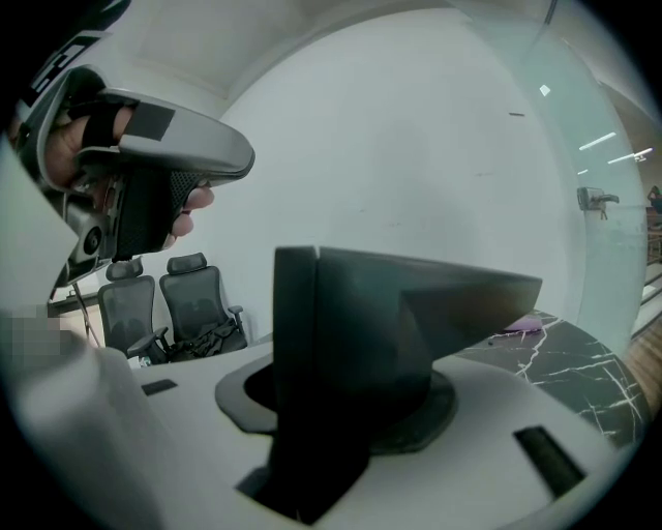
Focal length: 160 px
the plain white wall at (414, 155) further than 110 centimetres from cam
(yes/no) No
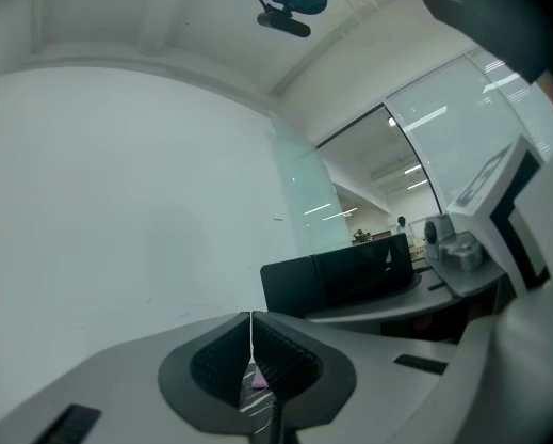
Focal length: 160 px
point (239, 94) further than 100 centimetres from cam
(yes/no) Yes
